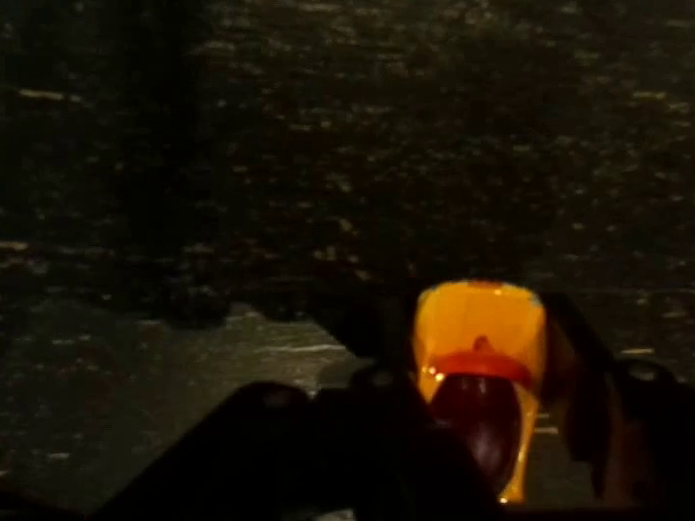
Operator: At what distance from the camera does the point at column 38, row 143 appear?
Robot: approx. 15.0 centimeters
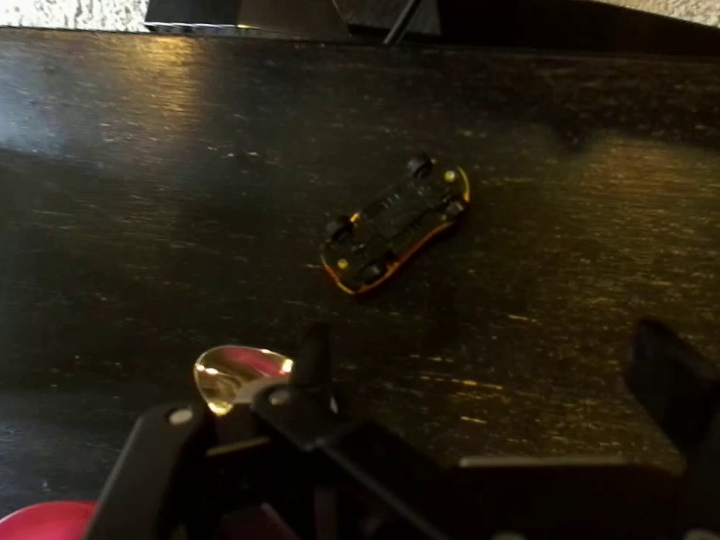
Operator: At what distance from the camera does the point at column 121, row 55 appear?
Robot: approx. 29.4 centimeters
